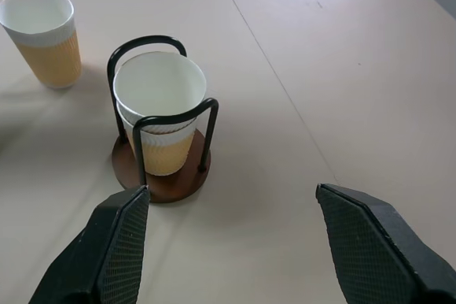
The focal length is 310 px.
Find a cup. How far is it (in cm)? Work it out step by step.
Position in the image: (35, 16)
Edge pixels: (21, 53), (73, 18)
Apparent size = √((73 - 21)² + (53 - 18)²) = 63 px
True size ≈ 6.7 cm
Distance = focal length × true size / apparent size = 310 × 6.7 / 63 = 33.0 cm
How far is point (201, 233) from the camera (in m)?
0.304
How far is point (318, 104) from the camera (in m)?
0.411
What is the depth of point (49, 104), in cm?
36.4
